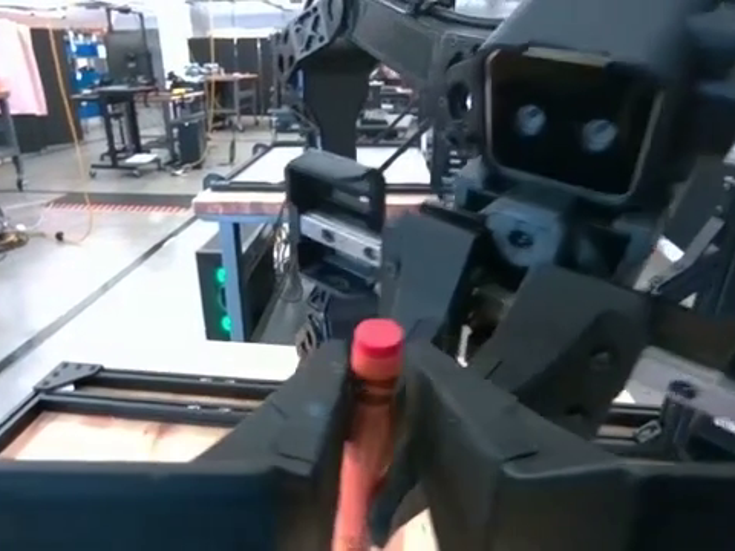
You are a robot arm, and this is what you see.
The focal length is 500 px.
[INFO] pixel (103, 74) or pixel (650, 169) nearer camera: pixel (650, 169)
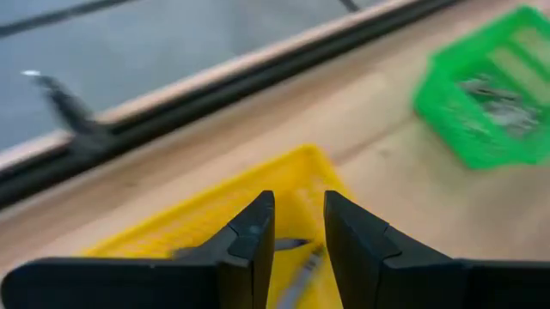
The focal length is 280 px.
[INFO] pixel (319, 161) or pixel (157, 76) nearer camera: pixel (319, 161)
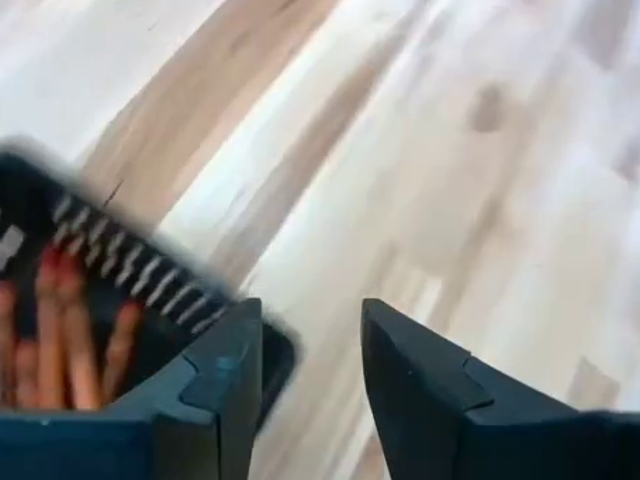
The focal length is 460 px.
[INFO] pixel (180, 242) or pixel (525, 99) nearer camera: pixel (180, 242)
